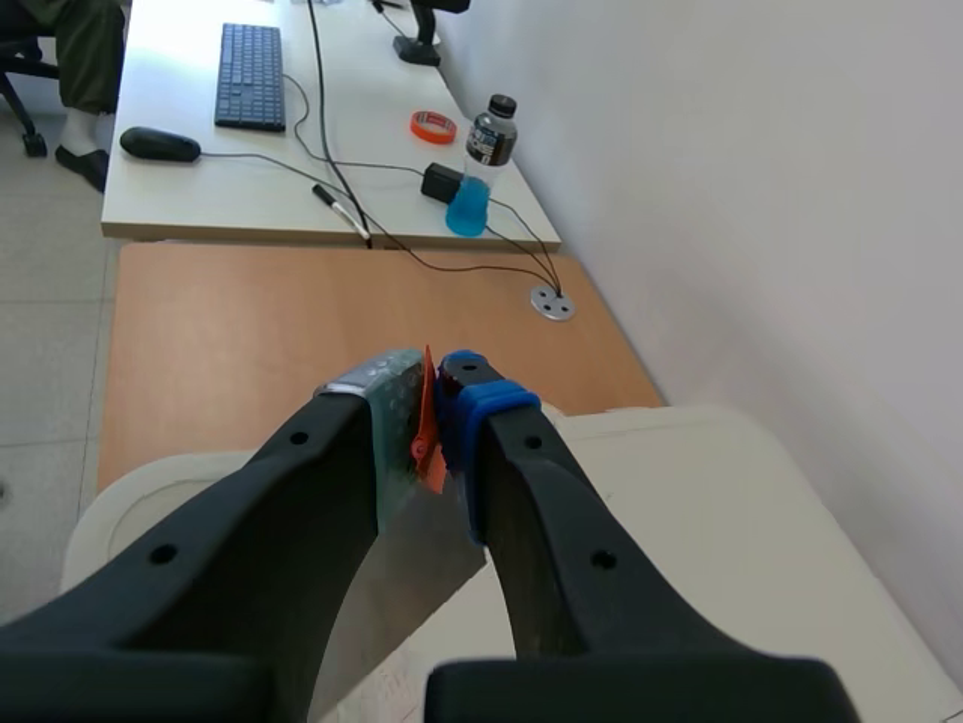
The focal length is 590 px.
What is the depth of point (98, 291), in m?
1.48
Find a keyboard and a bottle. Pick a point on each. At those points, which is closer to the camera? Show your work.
Keyboard: pixel (252, 73), depth ~ 107.7 cm
Bottle: pixel (489, 134), depth ~ 83.9 cm
Depths: 83.9 < 107.7
Closer to the camera: bottle
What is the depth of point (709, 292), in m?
0.77
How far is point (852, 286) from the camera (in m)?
0.60
